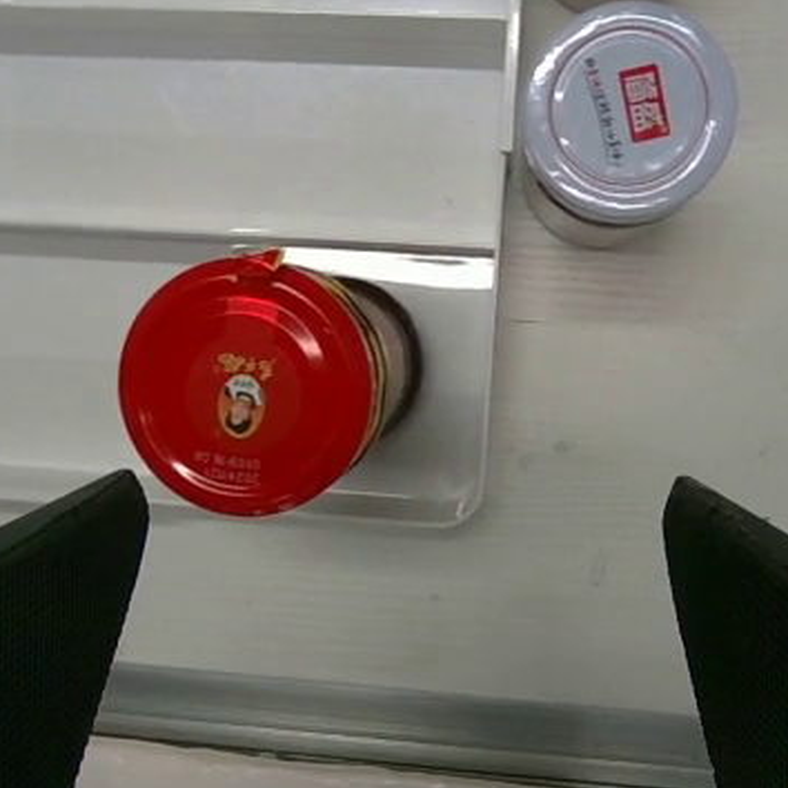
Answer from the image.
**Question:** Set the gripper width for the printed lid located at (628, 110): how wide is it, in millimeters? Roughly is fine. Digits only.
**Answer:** 58

